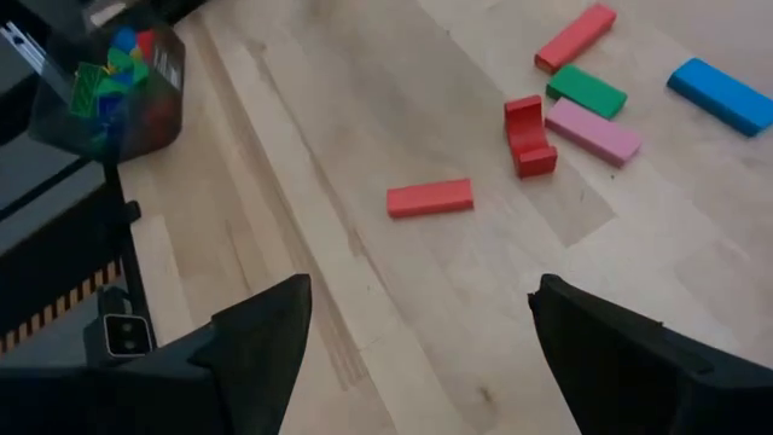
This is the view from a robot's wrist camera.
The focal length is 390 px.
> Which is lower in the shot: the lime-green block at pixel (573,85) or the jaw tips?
the jaw tips
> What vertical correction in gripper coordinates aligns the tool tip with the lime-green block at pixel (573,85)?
up 0.047m
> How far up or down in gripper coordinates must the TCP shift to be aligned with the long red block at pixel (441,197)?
down 0.045m
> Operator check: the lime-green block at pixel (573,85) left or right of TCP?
right
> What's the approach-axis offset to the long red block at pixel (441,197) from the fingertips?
0.231m
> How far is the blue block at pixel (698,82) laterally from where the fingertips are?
right 0.236m
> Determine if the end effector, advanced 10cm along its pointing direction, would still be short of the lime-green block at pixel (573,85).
yes
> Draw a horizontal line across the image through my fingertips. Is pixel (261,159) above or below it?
above
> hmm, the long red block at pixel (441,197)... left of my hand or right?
right
